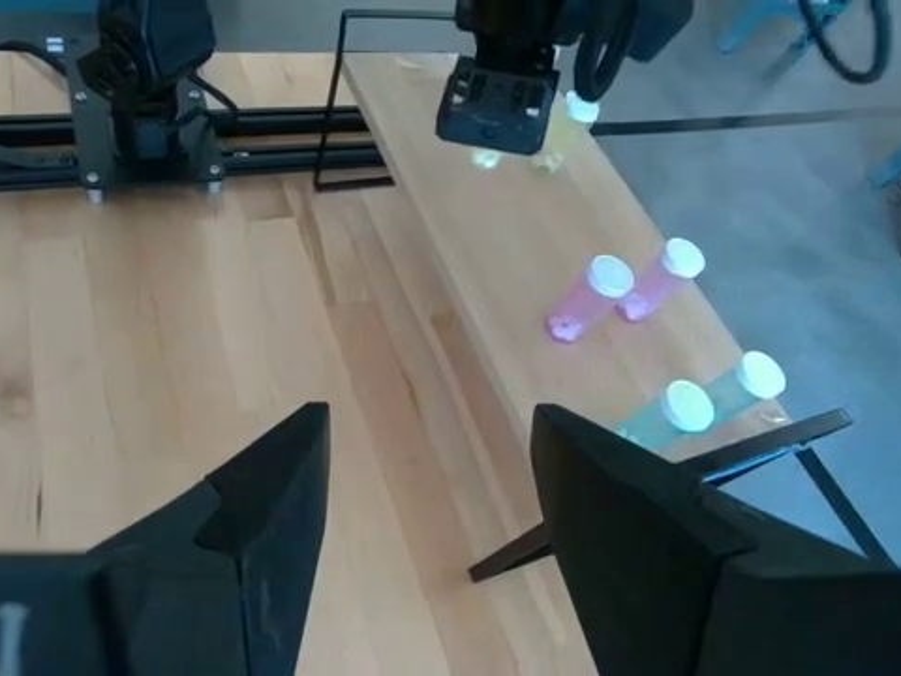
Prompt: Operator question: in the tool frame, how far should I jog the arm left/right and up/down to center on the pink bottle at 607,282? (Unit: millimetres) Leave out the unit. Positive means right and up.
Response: [125, -40]

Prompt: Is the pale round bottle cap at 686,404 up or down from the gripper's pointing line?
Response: down

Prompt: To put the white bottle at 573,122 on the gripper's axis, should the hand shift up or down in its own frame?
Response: up

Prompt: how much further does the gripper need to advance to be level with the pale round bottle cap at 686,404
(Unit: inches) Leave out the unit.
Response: 7.4

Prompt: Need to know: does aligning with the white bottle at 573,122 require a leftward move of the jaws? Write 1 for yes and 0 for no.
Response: 0

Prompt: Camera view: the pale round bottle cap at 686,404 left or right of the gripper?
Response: right

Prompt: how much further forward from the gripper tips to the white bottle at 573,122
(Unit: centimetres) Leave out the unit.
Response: 37.7

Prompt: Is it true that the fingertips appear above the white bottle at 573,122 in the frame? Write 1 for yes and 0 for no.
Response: 0

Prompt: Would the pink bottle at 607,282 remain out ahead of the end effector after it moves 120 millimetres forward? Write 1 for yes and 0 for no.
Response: 1

